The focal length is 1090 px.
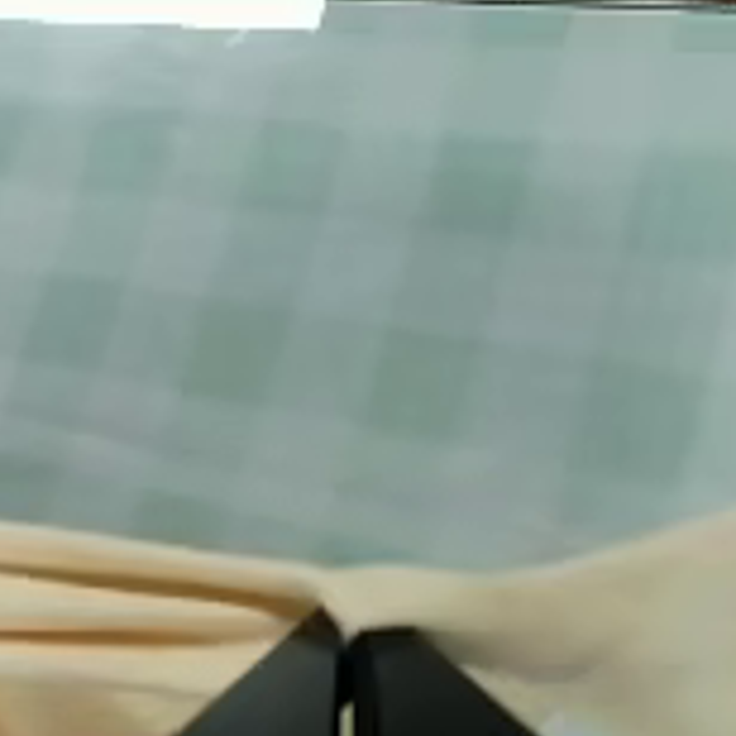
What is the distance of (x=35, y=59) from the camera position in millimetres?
495

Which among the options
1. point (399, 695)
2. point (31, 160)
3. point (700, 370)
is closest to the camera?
point (399, 695)

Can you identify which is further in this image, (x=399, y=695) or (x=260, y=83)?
(x=260, y=83)

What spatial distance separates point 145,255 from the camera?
446mm

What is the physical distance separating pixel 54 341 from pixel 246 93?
0.13 metres

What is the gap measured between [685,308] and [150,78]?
0.806 ft

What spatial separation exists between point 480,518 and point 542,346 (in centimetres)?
6.4

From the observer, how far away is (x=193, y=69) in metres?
0.47

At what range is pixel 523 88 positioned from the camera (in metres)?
0.42

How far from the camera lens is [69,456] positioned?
0.43 meters

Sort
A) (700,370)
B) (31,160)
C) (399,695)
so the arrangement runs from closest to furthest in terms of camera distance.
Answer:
1. (399,695)
2. (700,370)
3. (31,160)

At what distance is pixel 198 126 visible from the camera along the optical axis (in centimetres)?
45.8

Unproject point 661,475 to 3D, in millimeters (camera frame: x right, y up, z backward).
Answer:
(96, -35, -358)

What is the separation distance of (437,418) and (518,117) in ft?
0.39

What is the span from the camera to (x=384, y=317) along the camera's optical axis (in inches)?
15.99

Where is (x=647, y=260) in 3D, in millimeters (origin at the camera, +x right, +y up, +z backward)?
(97, 37, -386)

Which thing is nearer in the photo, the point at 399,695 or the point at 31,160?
the point at 399,695

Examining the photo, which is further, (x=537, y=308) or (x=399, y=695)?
(x=537, y=308)

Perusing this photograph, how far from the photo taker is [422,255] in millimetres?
411

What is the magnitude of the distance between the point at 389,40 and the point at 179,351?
14.9cm

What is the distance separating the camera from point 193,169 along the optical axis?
0.45m

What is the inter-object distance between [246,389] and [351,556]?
0.08 metres

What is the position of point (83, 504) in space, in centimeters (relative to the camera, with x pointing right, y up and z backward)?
(-11.0, -5.3, -42.0)
